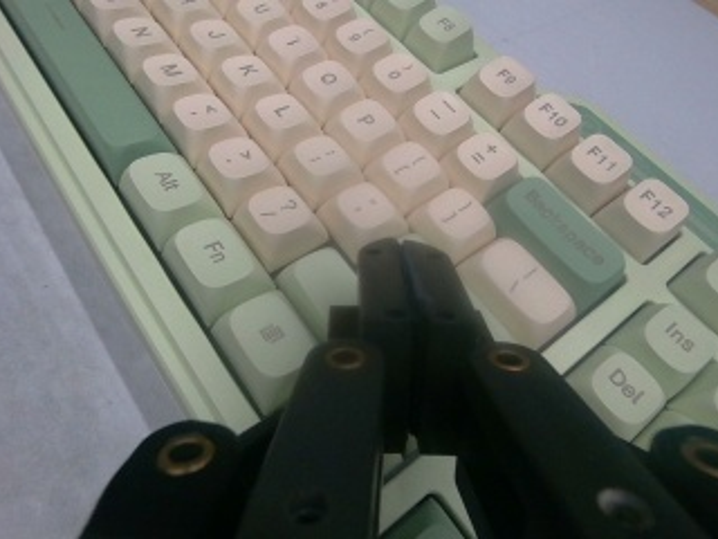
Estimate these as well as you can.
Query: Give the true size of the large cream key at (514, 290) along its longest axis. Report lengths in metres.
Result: around 0.026 metres
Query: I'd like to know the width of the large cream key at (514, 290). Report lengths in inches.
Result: around 0.7 inches
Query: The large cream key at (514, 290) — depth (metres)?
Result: around 0.114 metres
